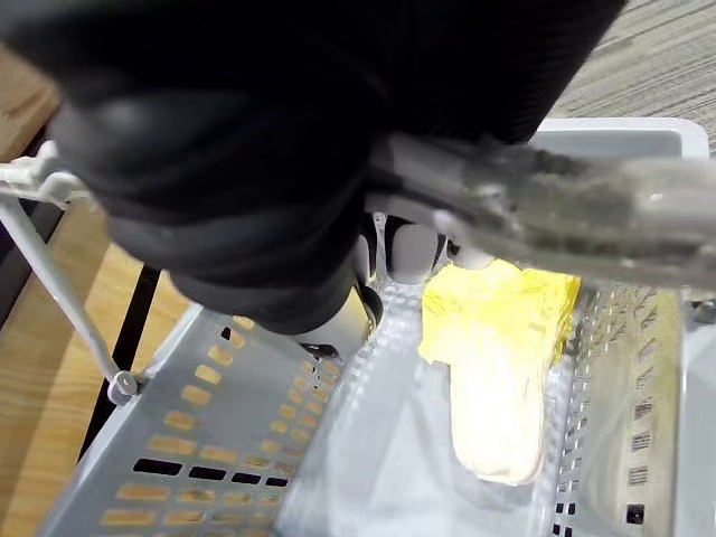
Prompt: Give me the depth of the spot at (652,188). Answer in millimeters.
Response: The depth is 57 mm.

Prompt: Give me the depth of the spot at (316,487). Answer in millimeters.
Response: The depth is 317 mm.

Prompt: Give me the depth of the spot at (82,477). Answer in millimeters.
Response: The depth is 171 mm.

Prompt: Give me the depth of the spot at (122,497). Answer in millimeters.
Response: The depth is 187 mm.

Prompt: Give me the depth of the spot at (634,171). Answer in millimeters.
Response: The depth is 61 mm.

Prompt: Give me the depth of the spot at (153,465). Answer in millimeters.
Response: The depth is 201 mm.

